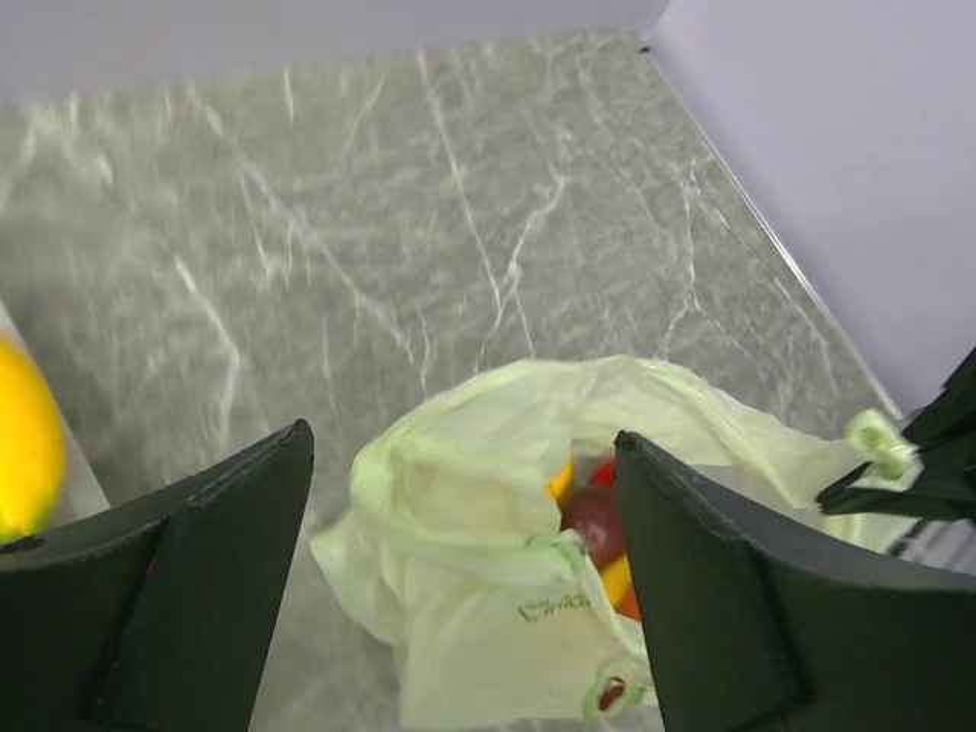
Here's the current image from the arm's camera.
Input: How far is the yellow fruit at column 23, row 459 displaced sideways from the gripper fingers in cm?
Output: left 17.7
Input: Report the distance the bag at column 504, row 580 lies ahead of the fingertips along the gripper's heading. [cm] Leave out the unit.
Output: 0.7
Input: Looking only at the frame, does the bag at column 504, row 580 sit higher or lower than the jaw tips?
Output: lower
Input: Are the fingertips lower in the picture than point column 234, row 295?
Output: yes
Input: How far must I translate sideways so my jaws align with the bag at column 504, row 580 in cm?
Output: right 1.3
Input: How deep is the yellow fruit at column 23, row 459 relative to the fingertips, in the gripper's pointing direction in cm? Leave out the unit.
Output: 3.7
